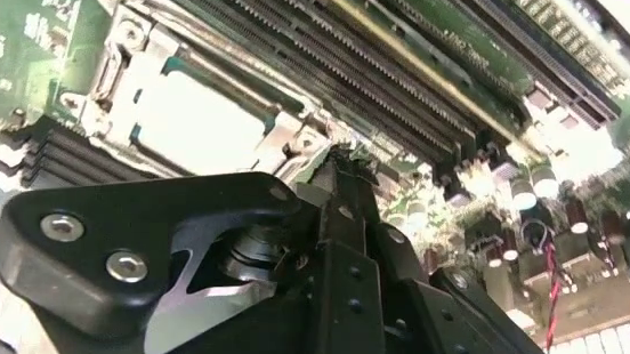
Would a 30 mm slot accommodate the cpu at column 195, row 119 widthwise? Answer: no
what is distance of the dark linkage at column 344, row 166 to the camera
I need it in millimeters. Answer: Close to 157 mm.
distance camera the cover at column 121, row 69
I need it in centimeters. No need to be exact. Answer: 16 cm.
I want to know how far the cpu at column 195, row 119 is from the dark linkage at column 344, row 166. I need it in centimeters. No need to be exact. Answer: Around 6 cm, point to point.
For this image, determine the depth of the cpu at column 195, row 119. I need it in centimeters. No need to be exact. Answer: 16 cm or so.
